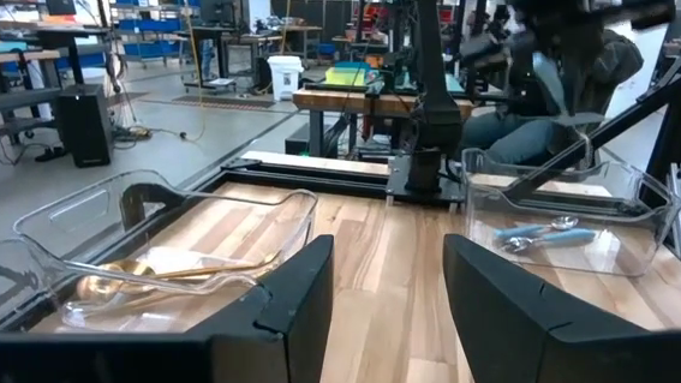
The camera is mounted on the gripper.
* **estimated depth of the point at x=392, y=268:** 49.2 centimetres.
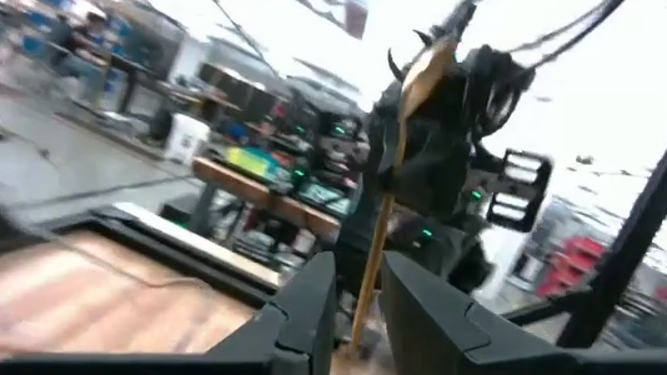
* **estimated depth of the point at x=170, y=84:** 486.0 centimetres.
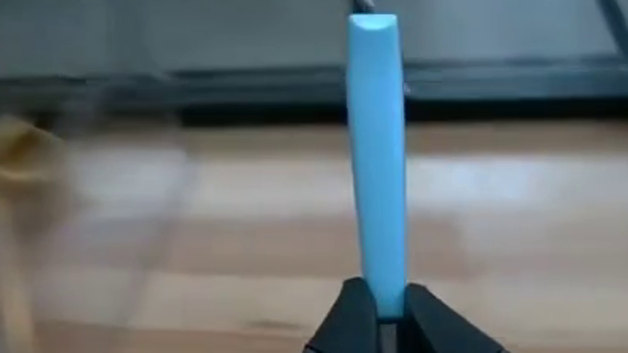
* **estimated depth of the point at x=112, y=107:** 29.7 centimetres.
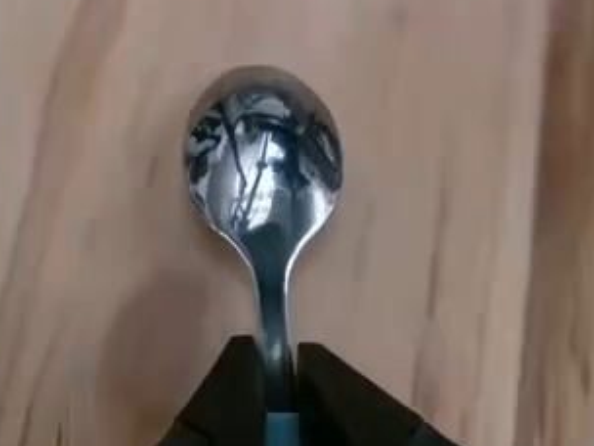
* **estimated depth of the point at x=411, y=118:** 12.8 centimetres.
